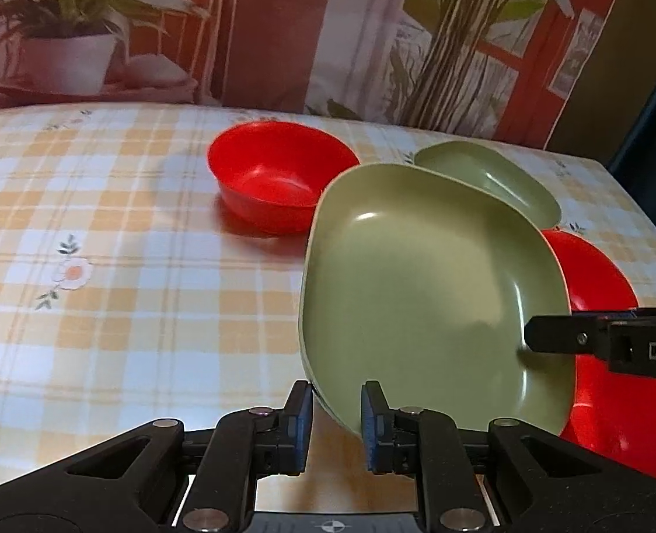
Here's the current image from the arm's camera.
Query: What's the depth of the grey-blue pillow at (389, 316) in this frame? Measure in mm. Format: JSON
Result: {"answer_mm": null}
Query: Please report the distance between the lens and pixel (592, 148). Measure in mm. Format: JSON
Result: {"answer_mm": 631}
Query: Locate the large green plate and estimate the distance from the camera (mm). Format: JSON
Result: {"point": [419, 289], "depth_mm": 204}
